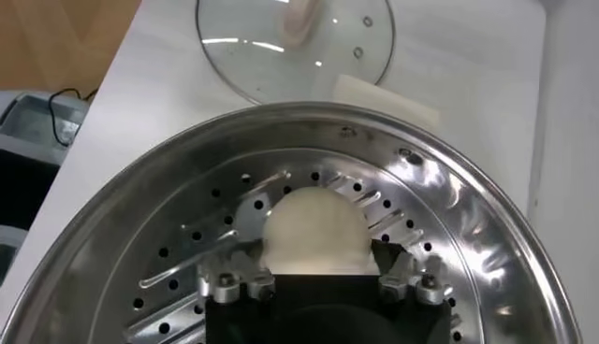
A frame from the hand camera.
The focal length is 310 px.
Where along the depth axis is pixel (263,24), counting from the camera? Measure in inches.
Around 16.7 inches.
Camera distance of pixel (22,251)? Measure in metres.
Around 0.333 metres.
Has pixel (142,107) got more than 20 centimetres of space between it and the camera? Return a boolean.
True
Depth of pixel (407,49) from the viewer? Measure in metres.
Around 0.455 metres.
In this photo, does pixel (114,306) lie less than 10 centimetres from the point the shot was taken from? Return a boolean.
False
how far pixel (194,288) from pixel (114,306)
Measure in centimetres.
Around 5.9 centimetres.
